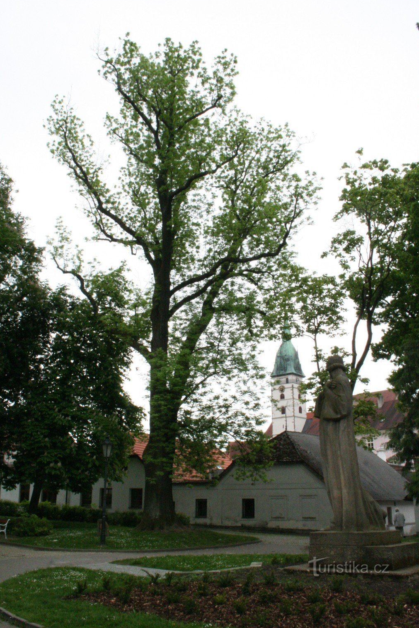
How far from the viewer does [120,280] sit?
2677cm

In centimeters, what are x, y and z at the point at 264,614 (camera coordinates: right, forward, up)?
(69, 702, -377)

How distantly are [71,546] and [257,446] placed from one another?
8.39 metres

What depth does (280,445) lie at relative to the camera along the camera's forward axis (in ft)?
109

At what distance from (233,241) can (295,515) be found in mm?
16404

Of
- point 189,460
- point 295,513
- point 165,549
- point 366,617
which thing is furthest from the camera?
point 295,513

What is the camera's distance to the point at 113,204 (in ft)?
84.6

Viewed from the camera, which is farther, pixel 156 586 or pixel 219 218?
pixel 219 218

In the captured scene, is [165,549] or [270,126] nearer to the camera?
[165,549]

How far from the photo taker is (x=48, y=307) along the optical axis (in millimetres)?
27233

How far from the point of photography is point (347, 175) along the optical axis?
25.8 m

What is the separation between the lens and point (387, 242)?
82.2 feet

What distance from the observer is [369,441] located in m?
26.7

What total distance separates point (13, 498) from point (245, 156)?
119ft

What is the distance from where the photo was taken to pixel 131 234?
25395 millimetres

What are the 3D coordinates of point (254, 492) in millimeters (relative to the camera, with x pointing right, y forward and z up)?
(2675, 33392, -10654)

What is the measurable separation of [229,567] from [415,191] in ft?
54.4

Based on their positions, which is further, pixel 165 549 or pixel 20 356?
pixel 20 356

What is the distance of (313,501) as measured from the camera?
30.7m

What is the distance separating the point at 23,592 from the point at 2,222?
51.9 feet

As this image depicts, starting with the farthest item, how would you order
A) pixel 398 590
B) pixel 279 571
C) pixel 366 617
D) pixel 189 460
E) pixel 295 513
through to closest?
pixel 295 513, pixel 189 460, pixel 279 571, pixel 398 590, pixel 366 617

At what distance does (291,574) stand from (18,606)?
14.6 feet

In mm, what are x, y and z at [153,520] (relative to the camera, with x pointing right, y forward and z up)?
(-2242, 22520, -8343)
